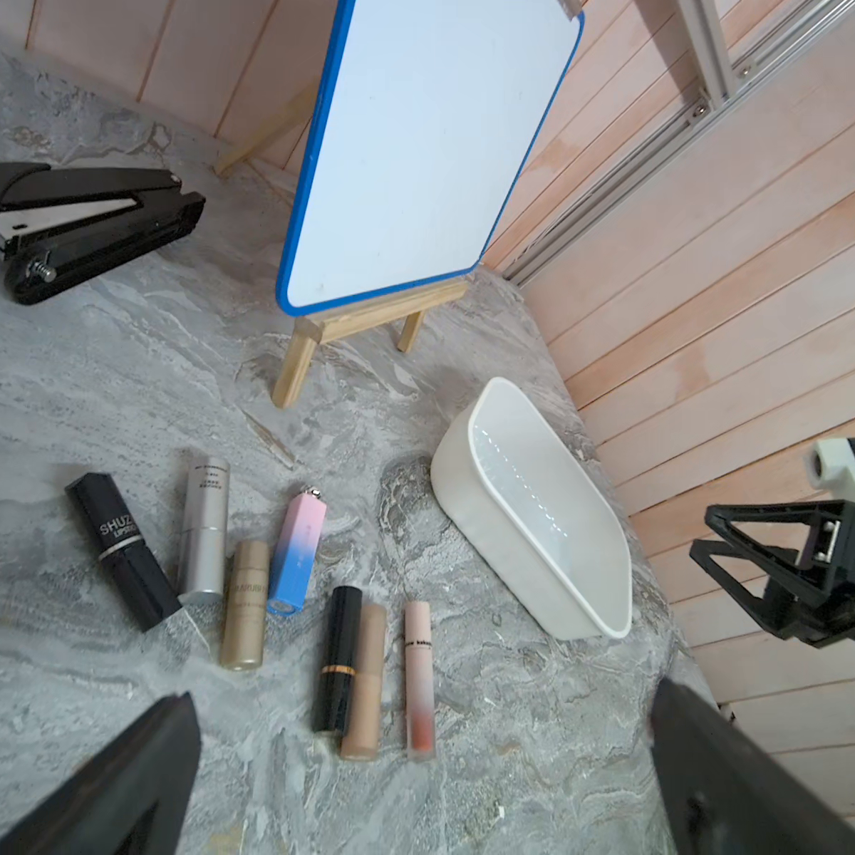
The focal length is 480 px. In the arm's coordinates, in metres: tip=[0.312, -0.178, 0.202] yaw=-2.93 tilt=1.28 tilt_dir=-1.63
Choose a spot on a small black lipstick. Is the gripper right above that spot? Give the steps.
Small black lipstick: pixel (124, 553)
Where the gripper would land: (131, 796)
Offset right in the picture ~ -0.040 m
Offset up in the picture ~ 0.085 m
Picture right, in the arm's axes = (cos(yaw), sin(yaw)) = (cos(-2.93), sin(-2.93)) = (-0.978, -0.210)
Picture up, in the arm's axes = (-sin(yaw), cos(yaw)) = (0.210, -0.978)
Move = offset right * picture right + offset up * picture up = -0.040 * (-0.978, -0.210) + 0.085 * (0.210, -0.978) = (0.057, -0.075) m
Target = tip + move = (0.312, -0.178) + (0.057, -0.075) = (0.369, -0.253) m
Distance to move = sqrt(0.057**2 + (-0.075)**2) = 0.094 m
Lined up (within 0.02 m)? 0.094 >= 0.02, so no
